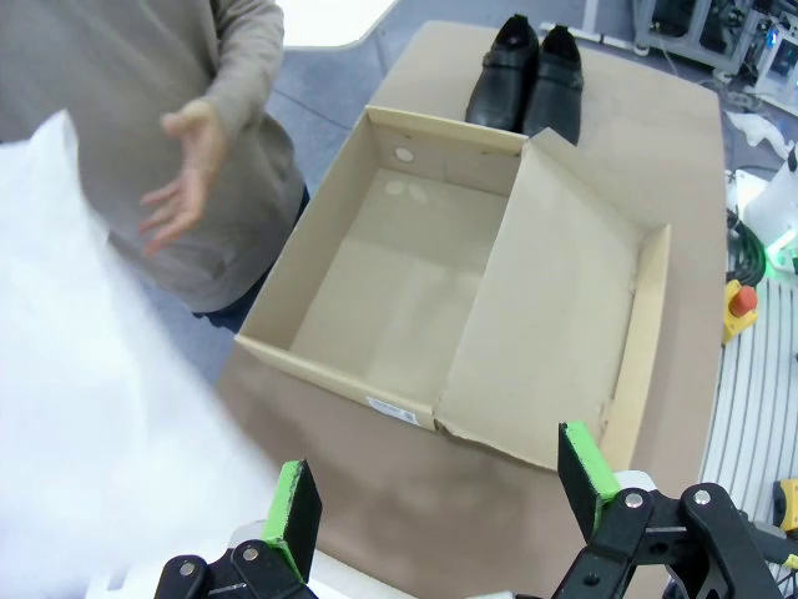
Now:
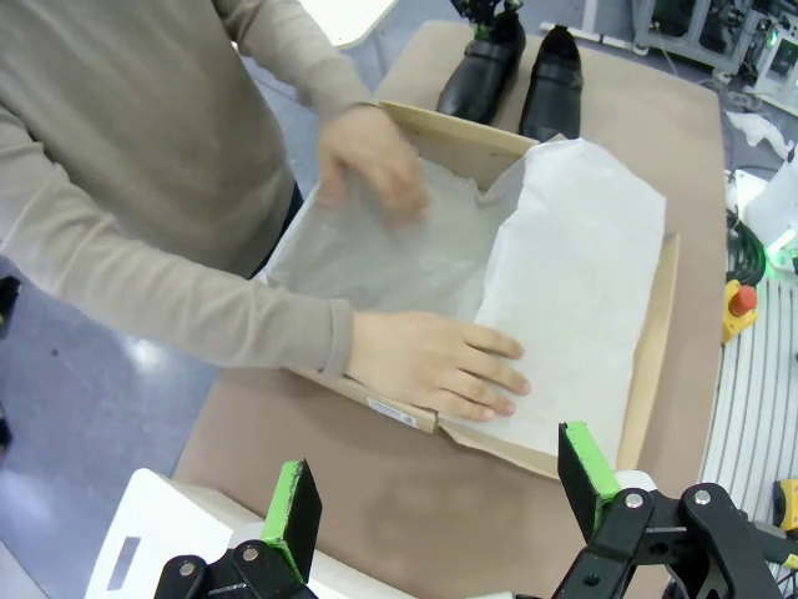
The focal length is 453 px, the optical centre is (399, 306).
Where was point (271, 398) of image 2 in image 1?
[271, 398]
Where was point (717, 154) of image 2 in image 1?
[717, 154]
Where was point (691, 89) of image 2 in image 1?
[691, 89]
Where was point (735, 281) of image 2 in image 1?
[735, 281]
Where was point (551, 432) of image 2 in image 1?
[551, 431]
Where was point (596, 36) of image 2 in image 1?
[597, 37]
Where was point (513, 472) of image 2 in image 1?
[513, 471]
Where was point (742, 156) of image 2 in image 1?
[743, 156]
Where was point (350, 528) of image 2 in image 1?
[351, 527]
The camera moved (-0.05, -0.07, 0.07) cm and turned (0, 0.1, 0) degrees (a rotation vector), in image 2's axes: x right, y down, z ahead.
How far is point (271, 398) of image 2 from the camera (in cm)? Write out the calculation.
Same point in image 1: (271, 398)
Lens distortion: small
With the camera's turn undone = (271, 398) rotated by (0, -0.1, 0) degrees = (270, 398)
Shift in x = 270 - 271 = -1 px, too small to triangulate
Estimated depth ≈ 52.9 cm
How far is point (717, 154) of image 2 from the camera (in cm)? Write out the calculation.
Same point in image 1: (717, 154)
Lens distortion: too large to triangulate
Estimated depth ≈ 59.0 cm
